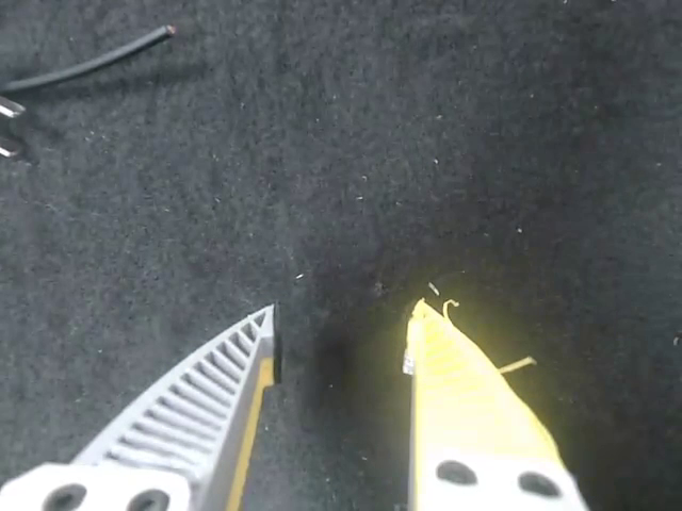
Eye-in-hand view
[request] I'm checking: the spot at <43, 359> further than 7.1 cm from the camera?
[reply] Yes.
